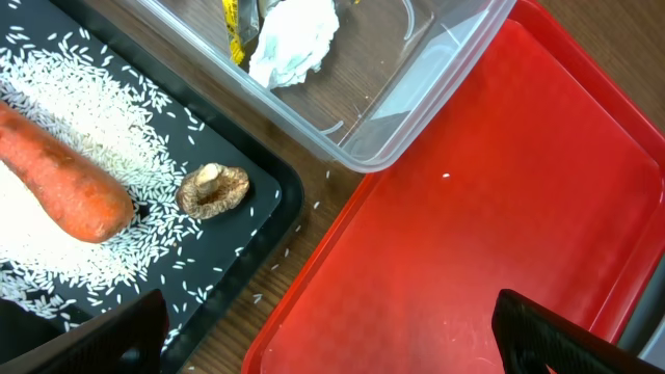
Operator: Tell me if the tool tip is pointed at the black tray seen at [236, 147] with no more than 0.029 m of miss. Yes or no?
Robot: no
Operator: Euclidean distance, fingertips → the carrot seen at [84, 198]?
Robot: Roughly 0.168 m.
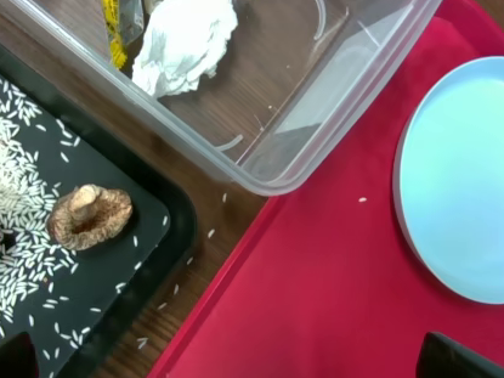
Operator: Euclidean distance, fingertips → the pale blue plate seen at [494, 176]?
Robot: Roughly 0.313 m.
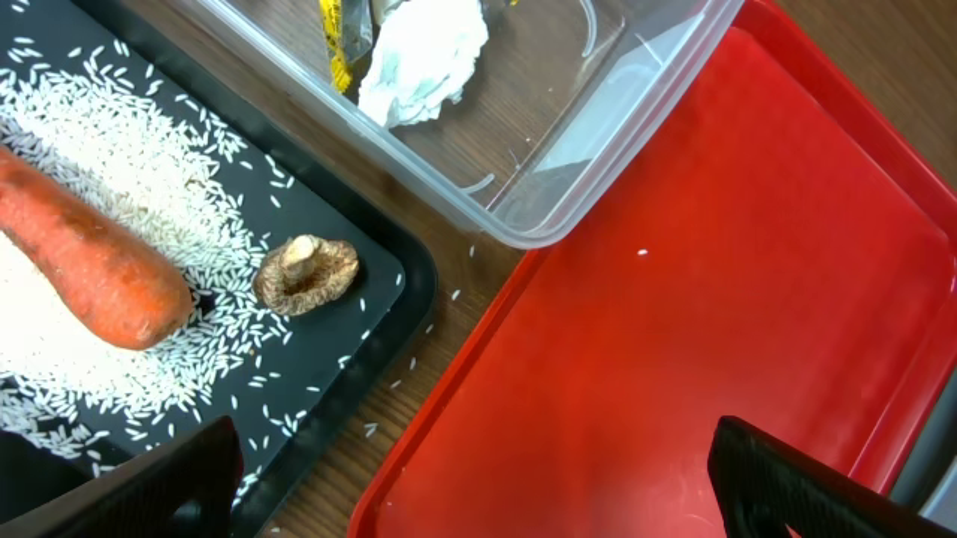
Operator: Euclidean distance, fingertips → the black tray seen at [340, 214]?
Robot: Roughly 0.175 m.
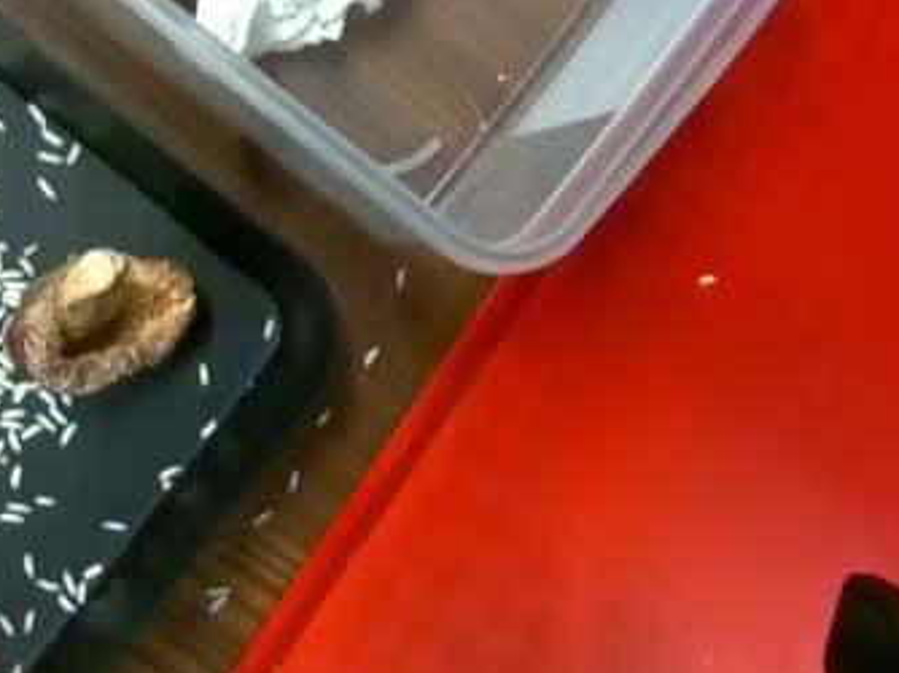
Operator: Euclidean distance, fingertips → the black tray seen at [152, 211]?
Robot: Roughly 0.175 m.
